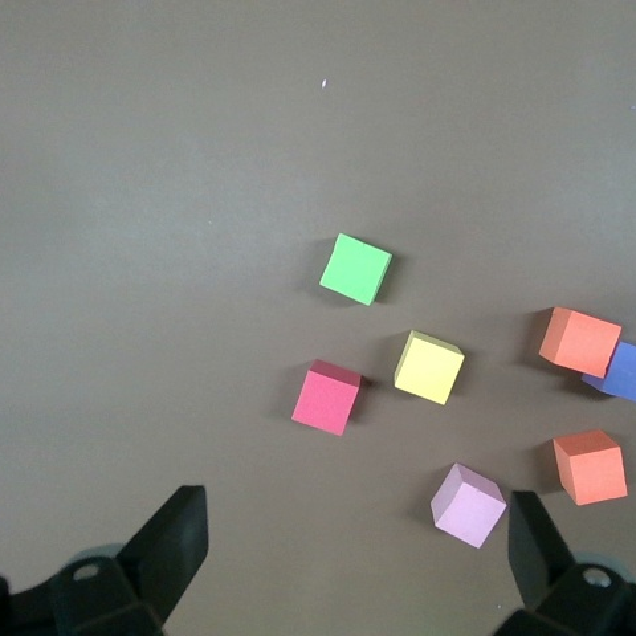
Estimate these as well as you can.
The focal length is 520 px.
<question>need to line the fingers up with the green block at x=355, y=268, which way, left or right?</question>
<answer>left</answer>
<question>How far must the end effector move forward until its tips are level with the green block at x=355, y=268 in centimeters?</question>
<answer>40.0</answer>
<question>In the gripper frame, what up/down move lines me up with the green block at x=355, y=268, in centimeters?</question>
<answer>up by 8.7</answer>
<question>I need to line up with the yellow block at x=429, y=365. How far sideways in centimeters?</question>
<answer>right by 5.2</answer>
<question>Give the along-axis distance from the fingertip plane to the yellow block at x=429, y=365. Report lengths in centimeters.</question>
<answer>40.0</answer>
